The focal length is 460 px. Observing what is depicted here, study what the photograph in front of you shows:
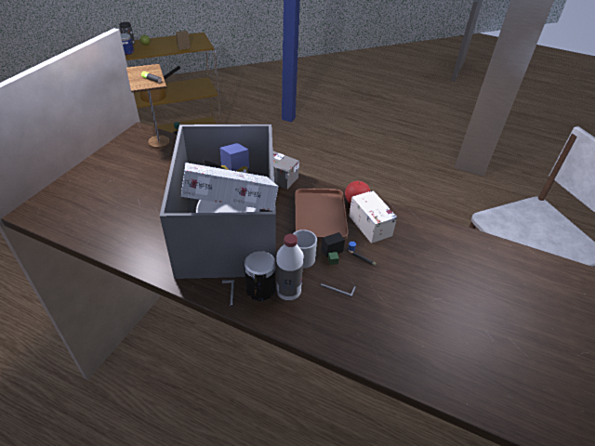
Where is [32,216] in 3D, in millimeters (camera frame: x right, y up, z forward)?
(-766, 20, 1331)

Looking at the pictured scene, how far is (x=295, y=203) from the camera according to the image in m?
1.409

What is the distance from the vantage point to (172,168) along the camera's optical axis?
3.801 ft

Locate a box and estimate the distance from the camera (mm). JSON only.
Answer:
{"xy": [229, 187], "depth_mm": 1024}

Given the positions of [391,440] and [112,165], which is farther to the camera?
[391,440]

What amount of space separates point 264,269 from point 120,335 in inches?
50.72

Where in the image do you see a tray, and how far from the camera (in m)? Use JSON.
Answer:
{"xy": [321, 212], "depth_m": 1.385}

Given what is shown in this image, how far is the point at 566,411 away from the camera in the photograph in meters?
0.968

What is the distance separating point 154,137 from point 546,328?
1.338 meters

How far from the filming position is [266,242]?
1.113 m

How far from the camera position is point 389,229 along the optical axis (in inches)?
50.99

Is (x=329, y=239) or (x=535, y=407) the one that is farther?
(x=329, y=239)

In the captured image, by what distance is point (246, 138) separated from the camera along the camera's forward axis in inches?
52.90

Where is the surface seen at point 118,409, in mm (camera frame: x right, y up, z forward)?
(-724, -754, 1867)

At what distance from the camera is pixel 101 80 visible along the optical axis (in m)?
1.493

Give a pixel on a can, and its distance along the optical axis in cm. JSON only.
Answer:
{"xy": [259, 275], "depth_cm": 107.0}

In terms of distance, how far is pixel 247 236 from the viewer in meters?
1.096

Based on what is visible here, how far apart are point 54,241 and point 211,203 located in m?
0.451

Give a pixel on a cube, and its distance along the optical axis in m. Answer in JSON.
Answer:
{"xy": [234, 156], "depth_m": 1.276}

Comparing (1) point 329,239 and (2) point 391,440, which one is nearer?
(1) point 329,239

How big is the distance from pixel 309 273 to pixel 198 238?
1.010 ft
